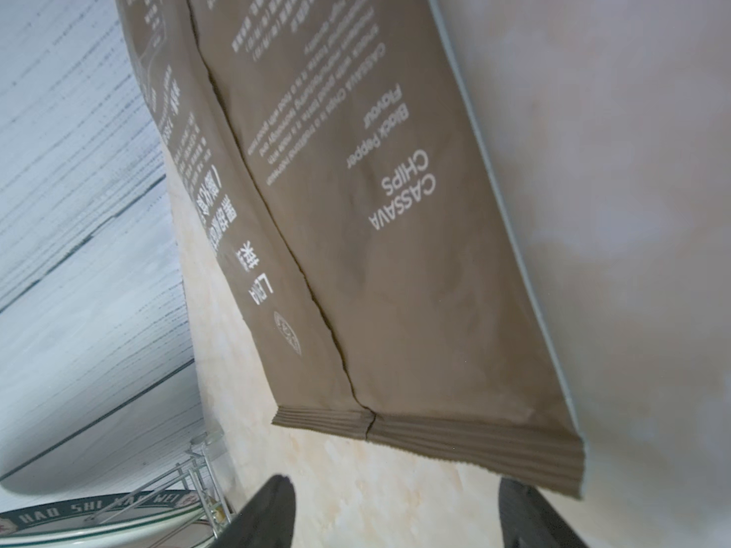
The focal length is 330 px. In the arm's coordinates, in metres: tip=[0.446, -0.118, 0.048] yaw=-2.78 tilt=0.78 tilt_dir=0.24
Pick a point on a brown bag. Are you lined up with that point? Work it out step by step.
Brown bag: pixel (392, 231)
Going straight down, the gripper lands at: (450, 433)
Error right in the image ≈ -0.025 m
Error up in the image ≈ 0.060 m
Image right, in the arm's axes = (cos(yaw), sin(yaw)) = (cos(-2.78), sin(-2.78)) = (-0.935, -0.354)
Image up, in the arm's axes = (-sin(yaw), cos(yaw)) = (0.354, -0.935)
Move = error right * image right + error up * image up = -0.025 * (-0.935, -0.354) + 0.060 * (0.354, -0.935) = (0.045, -0.047) m
Target = tip + move = (0.446, -0.118) + (0.045, -0.047) = (0.491, -0.165) m
Distance to move = sqrt(0.045^2 + (-0.047)^2) = 0.065 m
Lined up (within 0.02 m)? 0.065 >= 0.02, so no
